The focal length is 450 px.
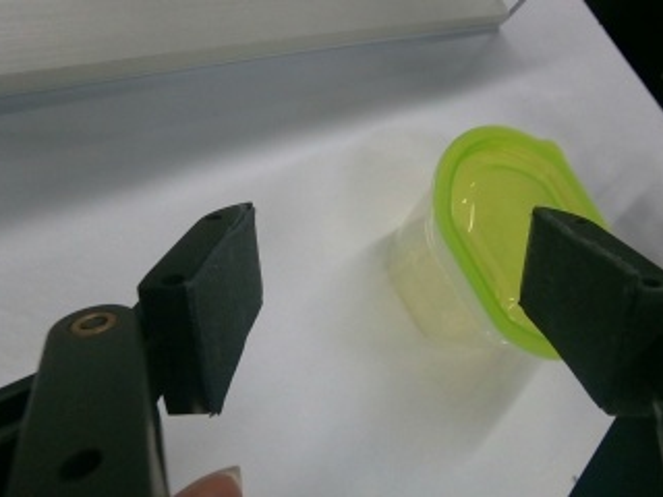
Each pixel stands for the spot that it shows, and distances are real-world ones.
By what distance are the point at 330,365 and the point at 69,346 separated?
13.1 cm

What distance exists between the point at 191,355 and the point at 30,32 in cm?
16.2

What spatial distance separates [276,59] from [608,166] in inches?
11.52

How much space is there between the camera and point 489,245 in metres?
0.179

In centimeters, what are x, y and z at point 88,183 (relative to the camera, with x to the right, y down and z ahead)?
(-9.1, -2.5, 17.5)

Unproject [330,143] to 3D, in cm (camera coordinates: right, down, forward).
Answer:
(0.0, -5.5, 23.5)

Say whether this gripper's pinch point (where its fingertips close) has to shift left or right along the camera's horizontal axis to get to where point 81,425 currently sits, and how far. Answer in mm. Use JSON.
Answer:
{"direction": "left", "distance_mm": 42}

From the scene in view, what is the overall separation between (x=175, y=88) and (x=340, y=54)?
4.08 inches

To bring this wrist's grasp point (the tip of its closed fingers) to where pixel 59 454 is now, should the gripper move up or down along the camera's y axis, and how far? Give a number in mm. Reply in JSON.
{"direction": "down", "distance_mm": 27}

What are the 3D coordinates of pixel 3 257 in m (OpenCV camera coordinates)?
(-0.107, 0.003, 0.154)

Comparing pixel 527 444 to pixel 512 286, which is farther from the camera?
pixel 527 444

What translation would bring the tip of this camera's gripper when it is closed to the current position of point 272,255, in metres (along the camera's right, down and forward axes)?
(-0.037, 0.008, 0.089)

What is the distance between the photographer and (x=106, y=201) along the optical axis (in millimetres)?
175

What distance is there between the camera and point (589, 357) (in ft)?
0.268

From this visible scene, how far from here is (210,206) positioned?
19.3cm

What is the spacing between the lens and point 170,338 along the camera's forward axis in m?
0.075

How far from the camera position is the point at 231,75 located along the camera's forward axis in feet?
0.732

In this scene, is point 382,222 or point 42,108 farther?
point 382,222

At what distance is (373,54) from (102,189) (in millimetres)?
182

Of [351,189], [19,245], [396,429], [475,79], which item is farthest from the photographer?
[475,79]

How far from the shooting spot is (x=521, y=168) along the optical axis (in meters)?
0.204

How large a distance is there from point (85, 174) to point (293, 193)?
84 mm

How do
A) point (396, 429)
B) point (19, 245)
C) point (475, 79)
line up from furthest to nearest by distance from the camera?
1. point (475, 79)
2. point (396, 429)
3. point (19, 245)

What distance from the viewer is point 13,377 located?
0.143m

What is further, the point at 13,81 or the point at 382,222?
the point at 382,222

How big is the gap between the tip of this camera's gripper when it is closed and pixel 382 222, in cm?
12.5

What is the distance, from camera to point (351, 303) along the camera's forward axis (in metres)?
0.205
